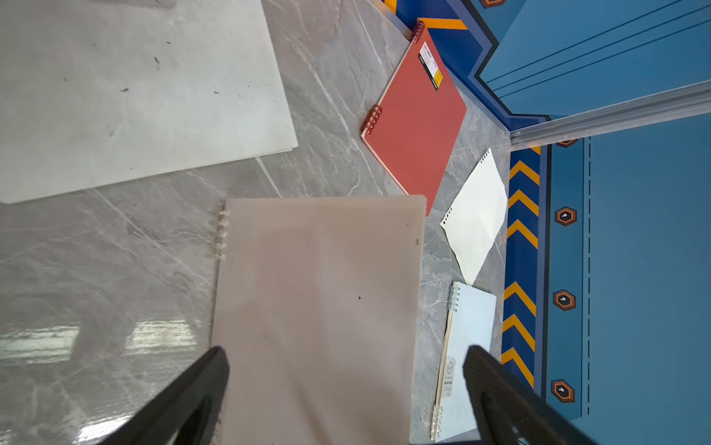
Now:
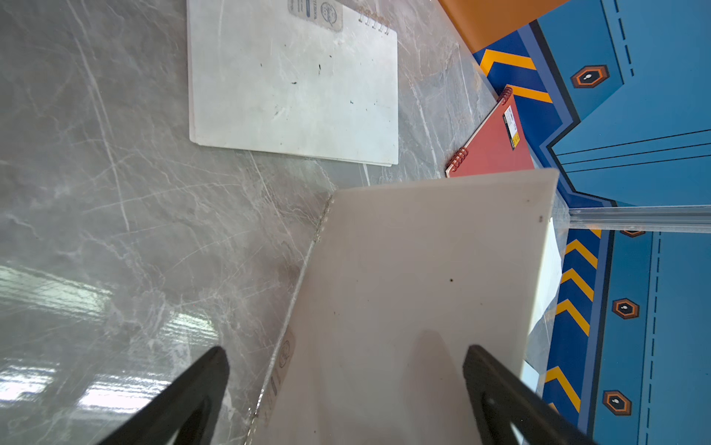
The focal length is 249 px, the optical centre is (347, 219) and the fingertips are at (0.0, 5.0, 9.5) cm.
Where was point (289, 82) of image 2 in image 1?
[117, 91]
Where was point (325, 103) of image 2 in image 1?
[179, 102]
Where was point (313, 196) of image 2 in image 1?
[199, 212]
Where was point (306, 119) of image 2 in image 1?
[157, 130]
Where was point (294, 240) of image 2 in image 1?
[189, 266]
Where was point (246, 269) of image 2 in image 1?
[134, 316]
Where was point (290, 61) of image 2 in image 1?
[109, 63]
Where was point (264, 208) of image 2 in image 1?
[137, 245]
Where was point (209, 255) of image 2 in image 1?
[78, 318]
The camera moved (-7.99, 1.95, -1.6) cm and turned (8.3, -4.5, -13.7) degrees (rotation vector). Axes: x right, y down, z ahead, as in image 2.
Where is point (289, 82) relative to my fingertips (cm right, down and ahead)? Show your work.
Same point in image 1: (117, 91)
Lens distortion: small
Without the rotation = (117, 91) rotated by (-8.3, 4.5, 13.7) degrees = (192, 98)
Shift in x = 192 - 289 = -97 px
Pixels from centre = 192 - 347 = -155 px
Depth = (focal length · move right - pixels from centre · move ahead) / shift = (249 · (-7.99) - (-155) · (-1.6)) / (-97) = (-1989.51 - 248) / (-97) = -2237.51 / (-97) = 23.1 cm
Right of the camera ≈ -5.4 cm
Down from the camera ≈ -11.8 cm
Offset = (right, down, depth) - fingertips = (-5.4, -11.8, 23.1) - (0.0, 5.0, 9.5) = (-5.4, -16.8, 13.6) cm
If I closed now, would that point be between the fingertips? no
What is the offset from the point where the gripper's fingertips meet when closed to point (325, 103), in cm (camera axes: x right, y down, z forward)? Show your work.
Same point in image 1: (179, 102)
Lens distortion: small
Without the rotation = (179, 102) rotated by (-8.3, 4.5, 13.7) degrees = (240, 117)
Shift in x = 240 - 325 = -85 px
Pixels from centre = 240 - 347 = -107 px
Depth = (focal length · move right - pixels from centre · move ahead) / shift = (249 · (-7.99) - (-107) · (-1.6)) / (-85) = (-1989.51 - 171.2) / (-85) = -2160.71 / (-85) = 25.4 cm
Right of the camera ≈ -2.3 cm
Down from the camera ≈ -11.1 cm
Offset = (right, down, depth) - fingertips = (-2.3, -11.1, 25.4) - (0.0, 5.0, 9.5) = (-2.3, -16.1, 15.9) cm
If I closed now, would that point be between the fingertips? no
